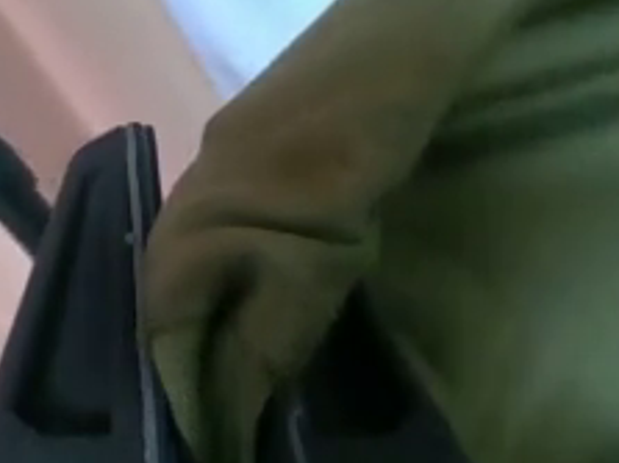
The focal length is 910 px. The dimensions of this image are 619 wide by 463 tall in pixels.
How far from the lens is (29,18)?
646 mm

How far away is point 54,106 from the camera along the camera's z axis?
2.300 feet

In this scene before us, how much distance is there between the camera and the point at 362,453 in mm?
83

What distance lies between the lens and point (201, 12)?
0.559 metres

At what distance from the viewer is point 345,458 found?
82 mm

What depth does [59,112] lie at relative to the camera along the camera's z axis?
0.708 metres

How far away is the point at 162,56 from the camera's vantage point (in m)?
0.662
